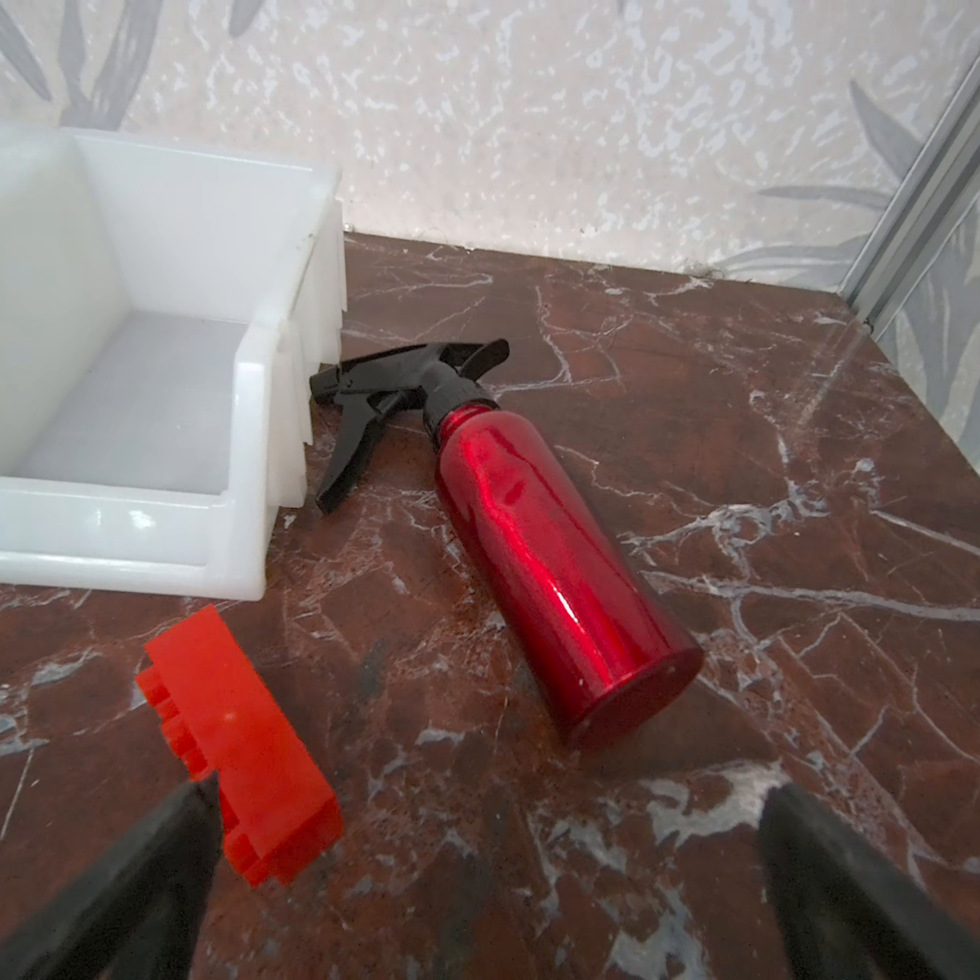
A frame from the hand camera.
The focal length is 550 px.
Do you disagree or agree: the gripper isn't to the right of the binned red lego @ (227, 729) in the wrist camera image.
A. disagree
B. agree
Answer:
A
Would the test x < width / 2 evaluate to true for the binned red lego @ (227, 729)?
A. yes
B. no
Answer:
A
